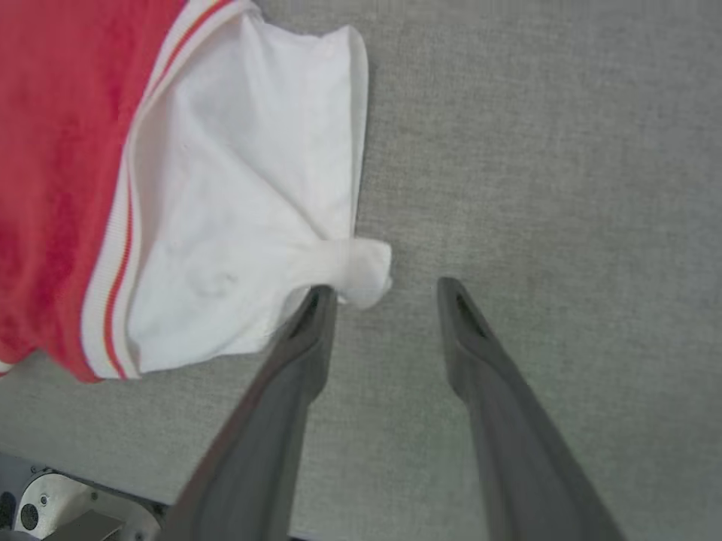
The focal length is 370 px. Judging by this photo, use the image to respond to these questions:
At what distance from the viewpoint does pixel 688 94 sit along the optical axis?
11.8cm

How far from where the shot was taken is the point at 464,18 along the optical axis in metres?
0.129

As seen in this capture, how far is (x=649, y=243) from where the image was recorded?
0.120m

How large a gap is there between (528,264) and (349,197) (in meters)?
0.067

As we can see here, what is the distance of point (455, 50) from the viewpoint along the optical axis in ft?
0.425

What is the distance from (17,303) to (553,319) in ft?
0.661

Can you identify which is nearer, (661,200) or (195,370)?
(661,200)

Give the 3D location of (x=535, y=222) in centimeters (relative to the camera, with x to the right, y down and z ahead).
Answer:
(6.1, -1.7, 12.5)

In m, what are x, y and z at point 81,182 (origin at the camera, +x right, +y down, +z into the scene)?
(-0.105, -0.033, 0.140)

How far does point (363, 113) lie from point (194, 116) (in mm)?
60

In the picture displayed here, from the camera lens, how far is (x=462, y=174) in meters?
0.128

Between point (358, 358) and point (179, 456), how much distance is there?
0.083 metres

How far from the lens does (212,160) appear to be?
137 mm

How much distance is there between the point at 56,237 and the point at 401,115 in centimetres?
13.8

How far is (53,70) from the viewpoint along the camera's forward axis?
0.143 metres

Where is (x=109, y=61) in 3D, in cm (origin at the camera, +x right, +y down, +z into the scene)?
(-9.4, -7.8, 13.7)

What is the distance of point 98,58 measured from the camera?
0.138 meters

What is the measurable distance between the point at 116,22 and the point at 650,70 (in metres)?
0.198

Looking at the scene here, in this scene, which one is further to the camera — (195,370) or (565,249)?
(195,370)

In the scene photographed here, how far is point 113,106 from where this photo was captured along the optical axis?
135 mm
